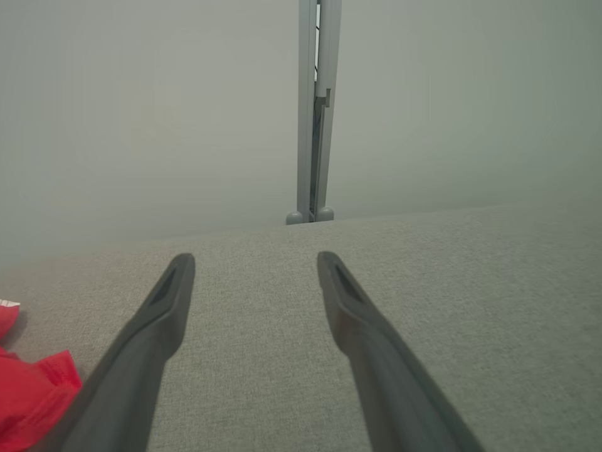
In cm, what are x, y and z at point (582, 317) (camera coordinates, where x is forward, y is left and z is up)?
(29.4, -25.2, -8.2)

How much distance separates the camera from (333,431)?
196mm

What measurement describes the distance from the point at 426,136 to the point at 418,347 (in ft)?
1.889

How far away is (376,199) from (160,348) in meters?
0.744

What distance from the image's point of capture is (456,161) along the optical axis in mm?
761

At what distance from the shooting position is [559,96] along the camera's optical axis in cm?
72.1

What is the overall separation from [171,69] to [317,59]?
27.5 centimetres

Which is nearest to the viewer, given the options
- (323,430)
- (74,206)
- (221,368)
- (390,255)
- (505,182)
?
(323,430)

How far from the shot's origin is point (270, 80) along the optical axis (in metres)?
0.593

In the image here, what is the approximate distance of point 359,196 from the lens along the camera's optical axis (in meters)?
0.766

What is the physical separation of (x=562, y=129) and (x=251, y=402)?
906mm

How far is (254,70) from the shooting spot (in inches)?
22.80

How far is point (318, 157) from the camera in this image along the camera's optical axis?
69.8 centimetres

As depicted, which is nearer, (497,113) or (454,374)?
(454,374)

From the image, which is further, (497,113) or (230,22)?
(497,113)

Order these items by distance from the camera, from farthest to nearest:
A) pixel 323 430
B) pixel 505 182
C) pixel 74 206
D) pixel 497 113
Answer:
pixel 505 182 > pixel 497 113 > pixel 74 206 > pixel 323 430

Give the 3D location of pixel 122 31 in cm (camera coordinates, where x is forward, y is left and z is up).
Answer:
(50.0, 30.4, 33.6)

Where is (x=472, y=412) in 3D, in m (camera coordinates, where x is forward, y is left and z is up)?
(0.212, -0.115, -0.125)

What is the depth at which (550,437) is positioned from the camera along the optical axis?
7.94 inches

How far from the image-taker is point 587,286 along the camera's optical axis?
1.102ft

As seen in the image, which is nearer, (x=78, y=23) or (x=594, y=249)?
(x=594, y=249)

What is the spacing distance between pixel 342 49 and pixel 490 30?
0.941 feet

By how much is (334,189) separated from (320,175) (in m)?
0.053
